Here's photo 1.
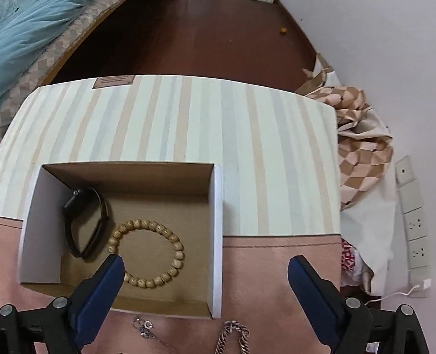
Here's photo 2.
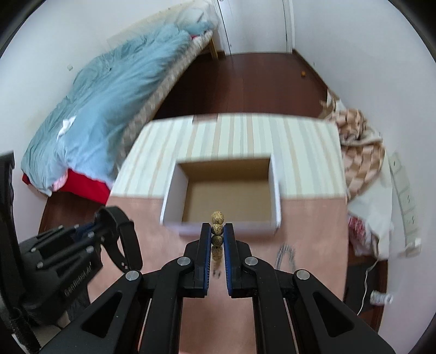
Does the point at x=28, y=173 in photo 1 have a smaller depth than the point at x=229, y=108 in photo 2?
yes
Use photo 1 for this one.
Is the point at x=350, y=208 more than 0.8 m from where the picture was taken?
no
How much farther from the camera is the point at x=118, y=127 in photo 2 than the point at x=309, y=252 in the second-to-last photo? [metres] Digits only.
0.239
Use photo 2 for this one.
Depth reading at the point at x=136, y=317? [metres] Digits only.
0.045
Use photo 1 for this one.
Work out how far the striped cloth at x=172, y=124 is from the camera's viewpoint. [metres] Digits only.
0.276
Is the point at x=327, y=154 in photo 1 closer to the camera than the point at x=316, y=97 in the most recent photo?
yes
